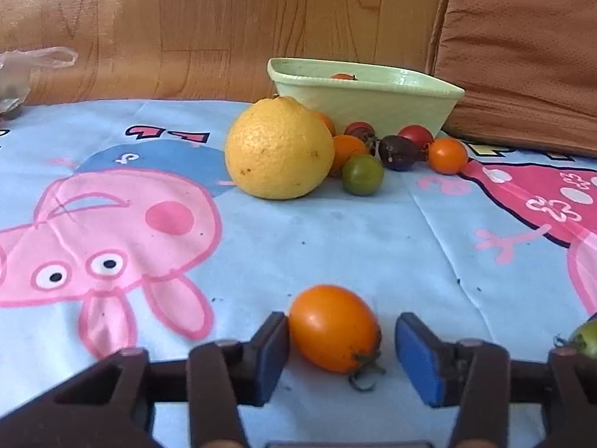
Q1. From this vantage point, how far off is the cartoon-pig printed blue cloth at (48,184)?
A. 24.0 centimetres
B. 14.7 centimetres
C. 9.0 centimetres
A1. A. 24.0 centimetres

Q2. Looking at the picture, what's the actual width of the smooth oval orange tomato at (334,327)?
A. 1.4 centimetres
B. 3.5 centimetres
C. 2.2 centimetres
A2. B. 3.5 centimetres

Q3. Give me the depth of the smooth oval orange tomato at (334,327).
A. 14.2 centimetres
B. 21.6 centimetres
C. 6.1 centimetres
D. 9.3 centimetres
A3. A. 14.2 centimetres

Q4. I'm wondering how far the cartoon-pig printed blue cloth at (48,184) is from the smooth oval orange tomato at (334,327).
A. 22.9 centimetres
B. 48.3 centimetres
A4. A. 22.9 centimetres

